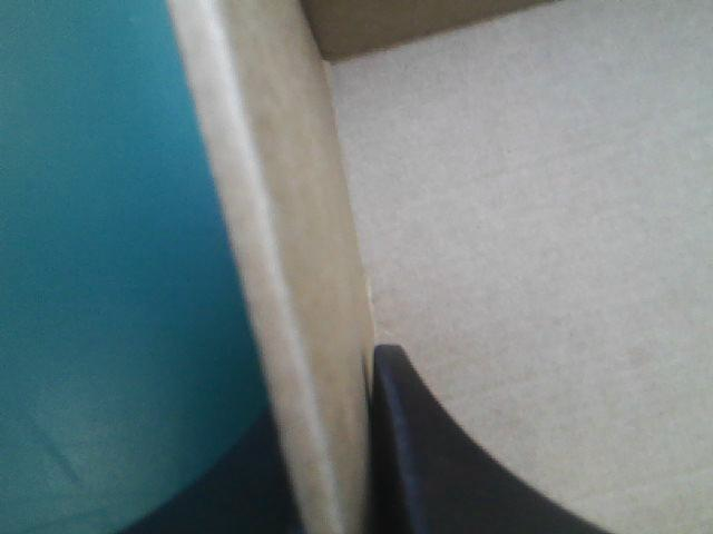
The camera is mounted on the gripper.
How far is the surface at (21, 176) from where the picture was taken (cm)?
15.6 cm
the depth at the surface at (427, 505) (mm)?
63 mm
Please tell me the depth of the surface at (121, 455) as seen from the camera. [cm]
16.0 cm
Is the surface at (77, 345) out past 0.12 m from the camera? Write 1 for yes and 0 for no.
1
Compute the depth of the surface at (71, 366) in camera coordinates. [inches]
6.2 in
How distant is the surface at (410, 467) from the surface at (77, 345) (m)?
0.121 m
